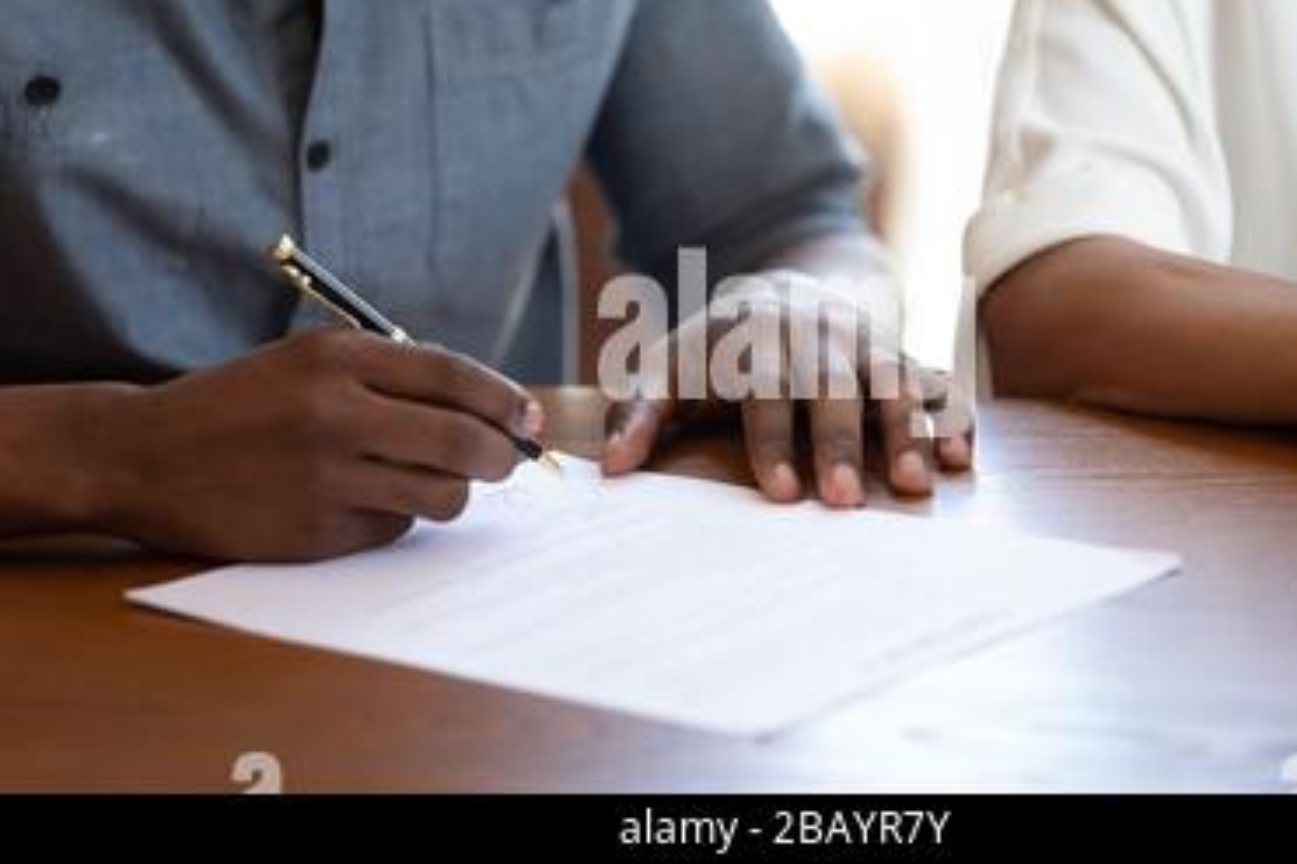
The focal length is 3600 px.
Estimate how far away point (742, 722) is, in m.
1.09
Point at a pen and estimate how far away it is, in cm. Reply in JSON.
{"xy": [361, 313], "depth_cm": 132.8}
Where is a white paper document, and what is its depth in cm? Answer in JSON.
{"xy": [665, 596], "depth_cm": 120.1}
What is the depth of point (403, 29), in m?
1.69
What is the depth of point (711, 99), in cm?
186.1
